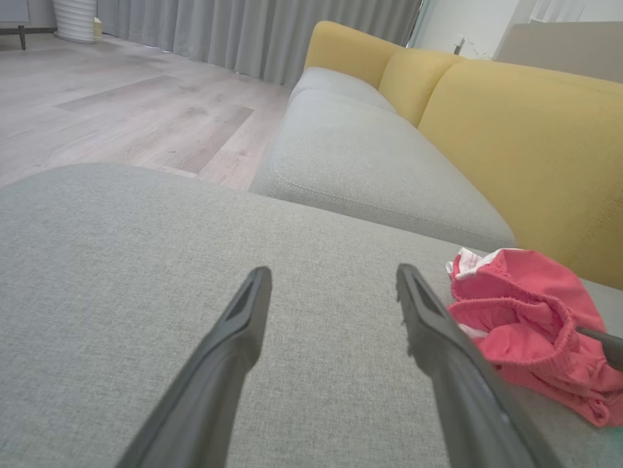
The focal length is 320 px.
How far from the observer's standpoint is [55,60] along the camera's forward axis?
204.8 centimetres

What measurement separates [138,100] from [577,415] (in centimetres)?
212.5

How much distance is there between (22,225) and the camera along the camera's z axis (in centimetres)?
26.6

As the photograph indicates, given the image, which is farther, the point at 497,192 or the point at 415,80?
the point at 415,80

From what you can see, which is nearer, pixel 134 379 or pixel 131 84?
pixel 134 379

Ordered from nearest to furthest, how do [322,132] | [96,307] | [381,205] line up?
[96,307] < [381,205] < [322,132]

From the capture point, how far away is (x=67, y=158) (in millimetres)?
1092

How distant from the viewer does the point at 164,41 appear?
333.7 centimetres

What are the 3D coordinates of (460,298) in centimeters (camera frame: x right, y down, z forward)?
(13.8, 5.9, 28.2)

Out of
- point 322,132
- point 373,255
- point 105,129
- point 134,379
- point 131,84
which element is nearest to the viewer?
point 134,379

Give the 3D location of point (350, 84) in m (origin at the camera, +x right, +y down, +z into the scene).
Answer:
(0.244, -0.917, 1.975)

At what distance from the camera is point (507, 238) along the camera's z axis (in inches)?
24.85

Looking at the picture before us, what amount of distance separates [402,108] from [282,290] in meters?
1.81

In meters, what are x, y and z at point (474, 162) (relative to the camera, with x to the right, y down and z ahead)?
(0.508, -0.224, 0.964)

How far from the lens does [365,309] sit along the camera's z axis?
0.850ft

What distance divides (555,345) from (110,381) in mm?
275

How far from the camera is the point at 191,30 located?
3294 mm

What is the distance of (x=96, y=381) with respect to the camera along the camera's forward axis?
17.0 centimetres

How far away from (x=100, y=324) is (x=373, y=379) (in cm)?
17.7

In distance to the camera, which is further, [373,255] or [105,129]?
[105,129]

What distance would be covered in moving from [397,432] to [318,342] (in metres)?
0.07

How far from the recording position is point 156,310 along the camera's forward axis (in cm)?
21.6

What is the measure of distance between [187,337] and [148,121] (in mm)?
1648
